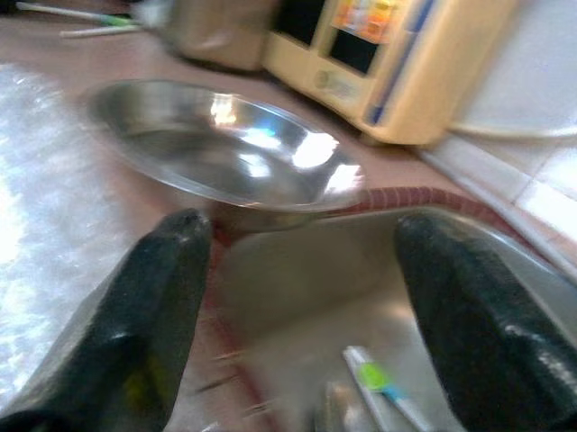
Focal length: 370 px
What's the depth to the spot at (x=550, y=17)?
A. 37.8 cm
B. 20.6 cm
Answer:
A.
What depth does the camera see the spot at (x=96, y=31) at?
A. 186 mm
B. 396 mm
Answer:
B.
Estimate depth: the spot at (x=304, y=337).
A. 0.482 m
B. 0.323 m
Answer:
B.
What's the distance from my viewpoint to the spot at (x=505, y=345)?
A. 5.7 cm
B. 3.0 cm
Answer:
A.
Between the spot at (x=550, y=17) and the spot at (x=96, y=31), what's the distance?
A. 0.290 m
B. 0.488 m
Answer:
B.
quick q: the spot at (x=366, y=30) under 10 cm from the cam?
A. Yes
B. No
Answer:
B.
